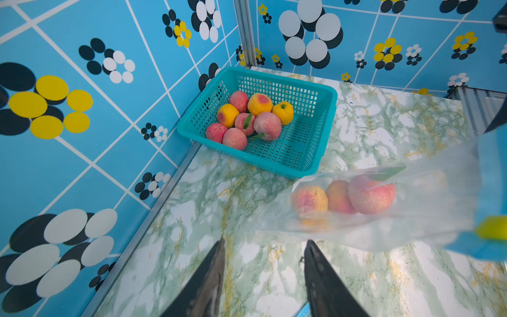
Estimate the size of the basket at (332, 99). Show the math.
True size ≈ 35.5 cm
Edges: (199, 94), (328, 138)
Apparent size = √((328 - 199)² + (138 - 94)²) = 136 px
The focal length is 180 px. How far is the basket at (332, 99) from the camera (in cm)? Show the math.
Distance = focal length · true size / apparent size = 180 · 35.5 / 136 = 47.0 cm
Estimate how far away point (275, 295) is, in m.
0.34
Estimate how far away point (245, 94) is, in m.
0.55
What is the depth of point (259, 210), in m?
0.42
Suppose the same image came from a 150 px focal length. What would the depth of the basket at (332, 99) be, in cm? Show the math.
Distance = focal length · true size / apparent size = 150 · 35.5 / 136 = 39.2 cm
